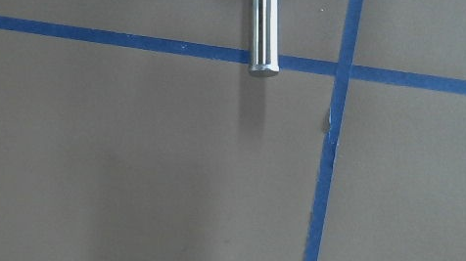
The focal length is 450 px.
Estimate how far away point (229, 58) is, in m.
0.338
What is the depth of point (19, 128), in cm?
35.6
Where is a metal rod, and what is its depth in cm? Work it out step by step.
Position in the image: (263, 55)
Edges: (253, 0), (277, 0)
Size in pixels = 277 − 253 = 24 px
Real size ≈ 1.5 cm
Distance from the camera = focal length × real size ÷ size in pixels = 450 × 1.5 ÷ 24 = 28.1 cm
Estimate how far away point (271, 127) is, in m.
0.336
